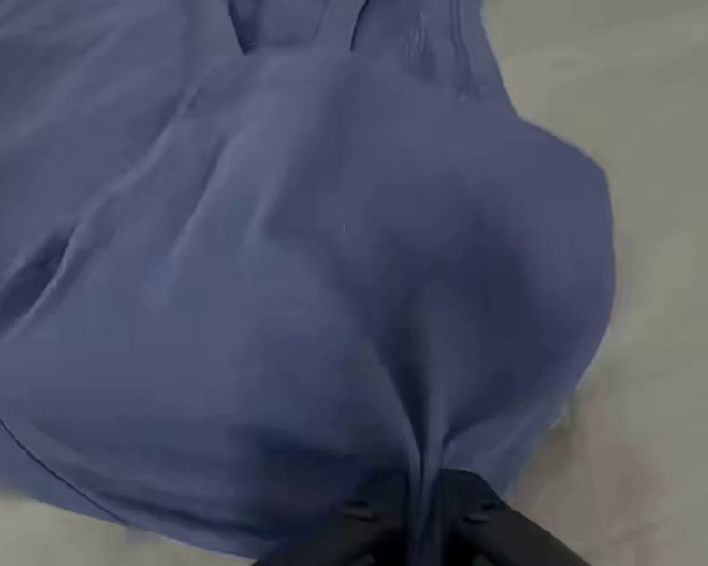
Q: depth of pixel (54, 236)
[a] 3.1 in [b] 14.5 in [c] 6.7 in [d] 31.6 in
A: c
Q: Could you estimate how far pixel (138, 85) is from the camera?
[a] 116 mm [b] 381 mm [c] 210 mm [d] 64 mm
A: c
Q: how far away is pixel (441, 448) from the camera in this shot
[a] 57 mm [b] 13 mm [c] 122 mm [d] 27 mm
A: c
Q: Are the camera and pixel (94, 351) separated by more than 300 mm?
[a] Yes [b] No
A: b
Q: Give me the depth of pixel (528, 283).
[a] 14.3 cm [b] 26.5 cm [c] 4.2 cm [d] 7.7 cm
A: a
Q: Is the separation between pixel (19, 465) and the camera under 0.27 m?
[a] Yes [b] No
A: a
